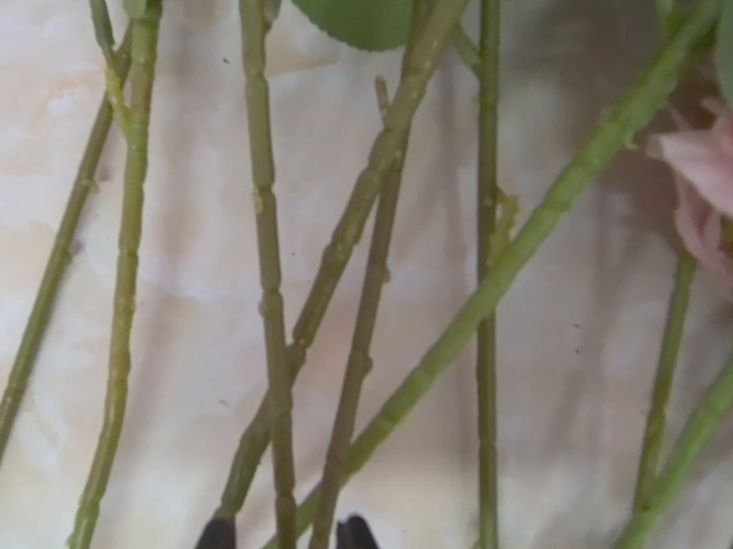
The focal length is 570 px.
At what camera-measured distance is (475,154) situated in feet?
0.48

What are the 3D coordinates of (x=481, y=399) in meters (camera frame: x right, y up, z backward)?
(0.026, -0.028, -0.145)

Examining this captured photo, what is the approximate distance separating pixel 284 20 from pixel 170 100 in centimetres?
3.6

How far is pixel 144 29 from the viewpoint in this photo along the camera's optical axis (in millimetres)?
120

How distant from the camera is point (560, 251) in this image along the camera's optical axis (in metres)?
0.15

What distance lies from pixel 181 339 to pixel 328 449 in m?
0.04

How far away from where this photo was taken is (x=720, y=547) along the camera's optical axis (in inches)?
5.98

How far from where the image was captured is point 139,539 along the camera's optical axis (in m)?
0.14

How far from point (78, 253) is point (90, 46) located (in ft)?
0.17

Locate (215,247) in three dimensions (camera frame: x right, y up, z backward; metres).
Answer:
(-0.040, 0.006, -0.142)

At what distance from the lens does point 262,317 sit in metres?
0.14

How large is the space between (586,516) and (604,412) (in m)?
0.02

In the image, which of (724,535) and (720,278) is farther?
(724,535)

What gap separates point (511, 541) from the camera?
146mm

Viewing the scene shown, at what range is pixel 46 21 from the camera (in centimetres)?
13.8

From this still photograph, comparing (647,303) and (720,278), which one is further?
(647,303)

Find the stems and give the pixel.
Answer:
(270, 282)
